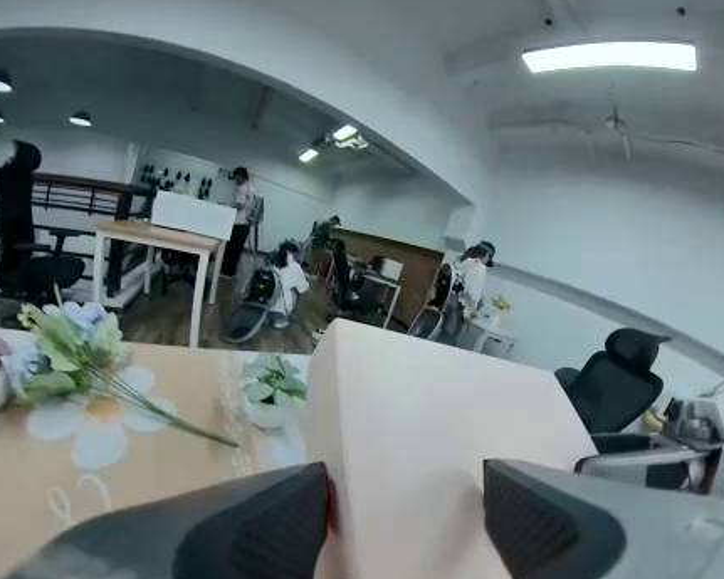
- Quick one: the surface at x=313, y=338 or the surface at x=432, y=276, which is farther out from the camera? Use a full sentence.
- Of the surface at x=432, y=276 and the surface at x=313, y=338, the more remote from the camera is the surface at x=432, y=276.
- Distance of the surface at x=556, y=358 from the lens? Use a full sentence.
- The estimated depth of the surface at x=556, y=358 from the camera is 1.96 metres.
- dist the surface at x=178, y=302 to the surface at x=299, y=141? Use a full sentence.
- The distance from the surface at x=178, y=302 to the surface at x=299, y=141 is 4.57 metres.
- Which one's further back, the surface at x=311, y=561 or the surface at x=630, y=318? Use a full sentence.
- Of the surface at x=311, y=561 and the surface at x=630, y=318, the more distant from the viewpoint is the surface at x=630, y=318.
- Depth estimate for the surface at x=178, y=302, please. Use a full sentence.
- The z-distance from the camera to the surface at x=178, y=302 is 2.39 metres.
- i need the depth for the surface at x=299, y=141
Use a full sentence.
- Looking through the camera, the surface at x=299, y=141 is about 5.44 metres away.
